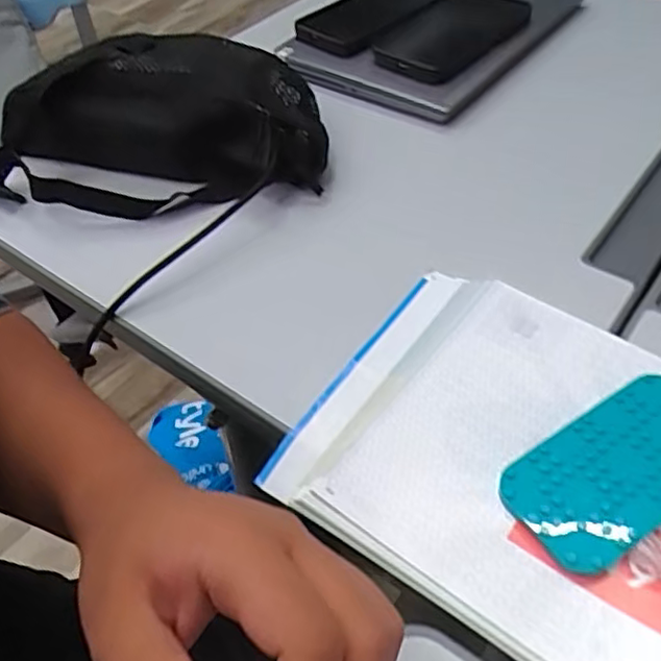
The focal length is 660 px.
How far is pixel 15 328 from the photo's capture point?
1.281 feet

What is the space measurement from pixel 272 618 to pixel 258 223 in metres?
0.338

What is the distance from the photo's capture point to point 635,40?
730 millimetres

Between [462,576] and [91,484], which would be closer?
[91,484]

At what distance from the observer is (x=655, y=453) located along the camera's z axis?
337 mm

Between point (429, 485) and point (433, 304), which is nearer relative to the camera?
point (429, 485)

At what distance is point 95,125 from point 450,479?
399 mm

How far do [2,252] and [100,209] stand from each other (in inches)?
3.11

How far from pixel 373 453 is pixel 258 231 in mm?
208

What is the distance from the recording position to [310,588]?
0.690ft

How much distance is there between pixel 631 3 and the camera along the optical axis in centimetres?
68.2

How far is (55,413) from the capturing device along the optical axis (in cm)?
33.3

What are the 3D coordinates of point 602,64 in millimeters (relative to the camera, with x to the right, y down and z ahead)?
(313, -307, 763)

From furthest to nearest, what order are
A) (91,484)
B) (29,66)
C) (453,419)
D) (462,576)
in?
(29,66)
(453,419)
(462,576)
(91,484)

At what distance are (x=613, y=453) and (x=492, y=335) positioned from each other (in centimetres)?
9.8

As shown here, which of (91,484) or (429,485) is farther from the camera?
(429,485)

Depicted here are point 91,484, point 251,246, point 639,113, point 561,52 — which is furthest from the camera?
point 639,113

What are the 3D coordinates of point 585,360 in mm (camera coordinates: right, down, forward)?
(146, 17, 384)

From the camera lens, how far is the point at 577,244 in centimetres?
104.7

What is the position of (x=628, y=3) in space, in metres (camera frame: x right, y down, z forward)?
(0.304, -0.334, 0.675)

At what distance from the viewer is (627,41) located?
0.730 meters

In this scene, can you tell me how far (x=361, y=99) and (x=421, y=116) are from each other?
0.197ft

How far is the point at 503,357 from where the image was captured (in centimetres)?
39.3
